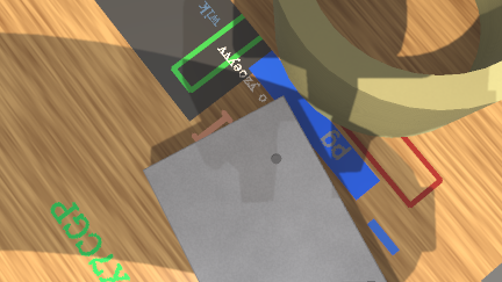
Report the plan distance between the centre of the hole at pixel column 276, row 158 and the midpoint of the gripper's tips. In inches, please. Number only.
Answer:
2
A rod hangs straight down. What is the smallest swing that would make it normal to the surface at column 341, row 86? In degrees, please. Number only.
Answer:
89
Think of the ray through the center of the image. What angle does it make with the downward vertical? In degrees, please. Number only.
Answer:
10
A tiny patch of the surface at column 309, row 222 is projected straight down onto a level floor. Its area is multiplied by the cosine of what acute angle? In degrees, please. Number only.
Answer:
0
